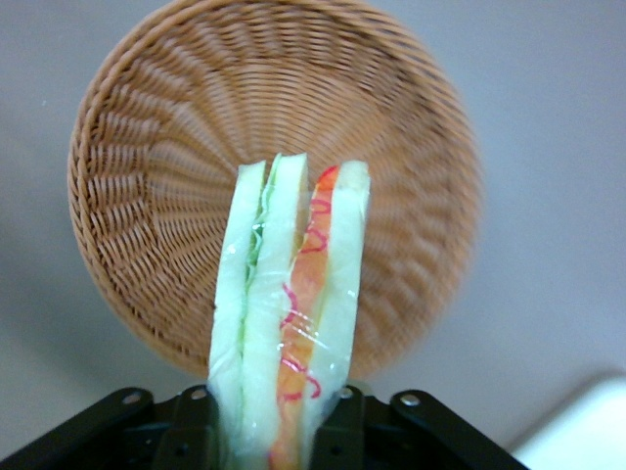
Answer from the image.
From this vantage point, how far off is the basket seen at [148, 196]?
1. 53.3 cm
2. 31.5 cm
2
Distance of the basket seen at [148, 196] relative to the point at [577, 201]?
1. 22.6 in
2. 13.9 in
2
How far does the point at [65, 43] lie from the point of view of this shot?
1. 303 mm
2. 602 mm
1
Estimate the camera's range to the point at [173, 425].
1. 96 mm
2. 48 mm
1
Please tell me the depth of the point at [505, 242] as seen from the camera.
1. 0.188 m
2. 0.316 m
2
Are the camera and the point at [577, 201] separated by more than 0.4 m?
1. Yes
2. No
2
